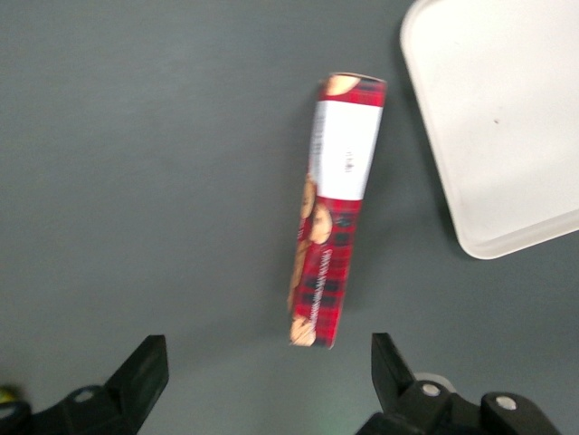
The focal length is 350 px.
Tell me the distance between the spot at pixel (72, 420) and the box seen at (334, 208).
Around 21.5 cm.
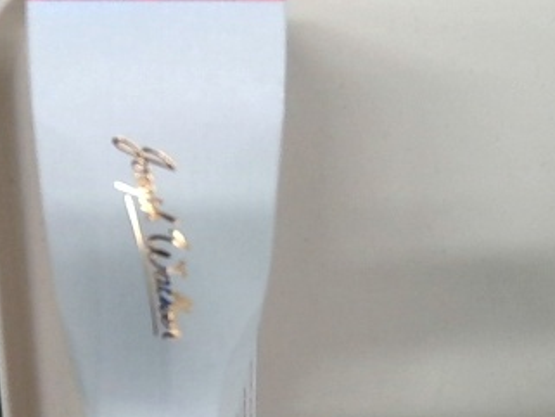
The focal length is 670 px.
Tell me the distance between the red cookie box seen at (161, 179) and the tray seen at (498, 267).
Around 16.0 cm.
